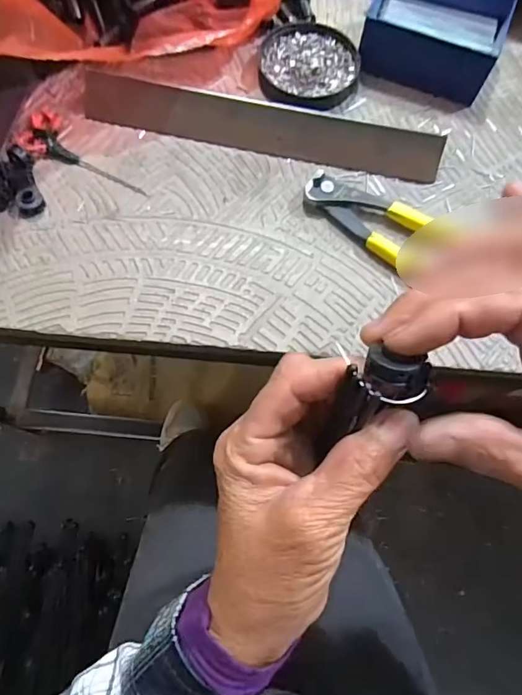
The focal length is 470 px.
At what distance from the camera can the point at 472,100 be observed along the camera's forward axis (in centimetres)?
40.2

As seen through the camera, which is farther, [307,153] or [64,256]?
[307,153]

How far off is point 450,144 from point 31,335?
0.36 metres

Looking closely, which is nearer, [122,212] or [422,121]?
[122,212]

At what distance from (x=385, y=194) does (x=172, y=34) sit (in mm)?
225

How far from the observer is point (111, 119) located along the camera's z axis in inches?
14.99

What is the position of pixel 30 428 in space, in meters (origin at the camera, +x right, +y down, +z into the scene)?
(-0.498, 0.176, 1.016)

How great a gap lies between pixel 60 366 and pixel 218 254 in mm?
927

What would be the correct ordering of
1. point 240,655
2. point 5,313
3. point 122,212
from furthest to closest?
1. point 122,212
2. point 5,313
3. point 240,655

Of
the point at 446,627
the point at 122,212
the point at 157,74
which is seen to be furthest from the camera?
the point at 446,627

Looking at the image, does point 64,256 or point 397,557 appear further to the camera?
point 397,557

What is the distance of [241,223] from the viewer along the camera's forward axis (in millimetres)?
354

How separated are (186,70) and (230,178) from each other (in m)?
0.12

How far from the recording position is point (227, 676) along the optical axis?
0.593 ft

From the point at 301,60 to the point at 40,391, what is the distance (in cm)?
97.6

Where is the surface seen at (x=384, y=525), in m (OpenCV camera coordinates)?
(0.294, 0.423, 1.115)

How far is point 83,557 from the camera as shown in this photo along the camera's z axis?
0.85 m

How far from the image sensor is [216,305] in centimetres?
32.8

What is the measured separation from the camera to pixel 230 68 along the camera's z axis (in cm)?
41.2

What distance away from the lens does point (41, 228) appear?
13.59 inches

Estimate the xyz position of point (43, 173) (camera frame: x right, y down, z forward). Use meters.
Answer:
(-0.168, -0.134, 0.363)

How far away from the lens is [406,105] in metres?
0.41

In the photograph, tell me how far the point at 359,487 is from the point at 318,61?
38.8 centimetres
